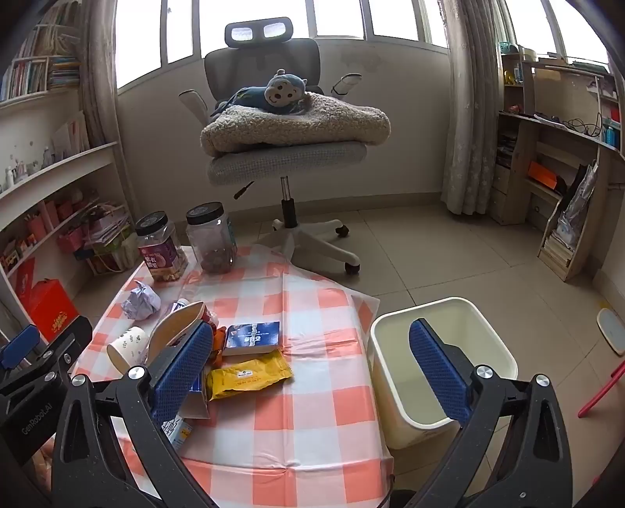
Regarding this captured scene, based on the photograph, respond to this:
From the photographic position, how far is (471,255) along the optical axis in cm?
95.1

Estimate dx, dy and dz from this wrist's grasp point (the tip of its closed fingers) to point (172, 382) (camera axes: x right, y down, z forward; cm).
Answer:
(-5.3, 1.1, -6.0)

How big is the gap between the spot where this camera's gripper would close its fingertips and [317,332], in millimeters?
278

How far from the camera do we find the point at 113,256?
1049mm

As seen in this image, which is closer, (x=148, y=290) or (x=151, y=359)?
(x=151, y=359)

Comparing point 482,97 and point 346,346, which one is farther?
point 482,97

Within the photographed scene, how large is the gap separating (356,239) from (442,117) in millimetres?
980

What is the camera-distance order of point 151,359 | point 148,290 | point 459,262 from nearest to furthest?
point 151,359 < point 148,290 < point 459,262

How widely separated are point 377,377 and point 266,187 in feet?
4.017

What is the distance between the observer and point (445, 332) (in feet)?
1.414

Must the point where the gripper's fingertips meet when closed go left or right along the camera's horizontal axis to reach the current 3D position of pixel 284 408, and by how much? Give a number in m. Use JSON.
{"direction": "left", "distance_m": 0.039}

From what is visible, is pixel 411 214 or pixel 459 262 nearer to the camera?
pixel 459 262

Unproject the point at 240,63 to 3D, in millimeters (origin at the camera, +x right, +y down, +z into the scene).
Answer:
(-320, -845, 775)

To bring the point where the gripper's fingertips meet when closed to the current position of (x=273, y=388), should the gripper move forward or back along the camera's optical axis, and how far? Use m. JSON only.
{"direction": "forward", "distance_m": 0.177}

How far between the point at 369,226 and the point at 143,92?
5.180ft

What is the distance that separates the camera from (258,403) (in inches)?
11.23

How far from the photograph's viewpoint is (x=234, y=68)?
0.773m

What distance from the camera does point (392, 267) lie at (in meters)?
0.943

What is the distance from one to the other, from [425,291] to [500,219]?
36.18 inches

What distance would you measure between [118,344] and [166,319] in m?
0.131

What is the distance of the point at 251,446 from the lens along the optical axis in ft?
0.749

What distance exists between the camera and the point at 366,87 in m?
1.075

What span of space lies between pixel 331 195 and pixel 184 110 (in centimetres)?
101.8

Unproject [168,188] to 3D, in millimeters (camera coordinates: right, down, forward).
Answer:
(-886, -410, 1247)

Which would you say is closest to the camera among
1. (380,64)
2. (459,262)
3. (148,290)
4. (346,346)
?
(346,346)

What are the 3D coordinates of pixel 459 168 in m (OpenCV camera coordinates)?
(0.812, -0.479, 1.087)

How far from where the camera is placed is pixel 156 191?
124.1 centimetres
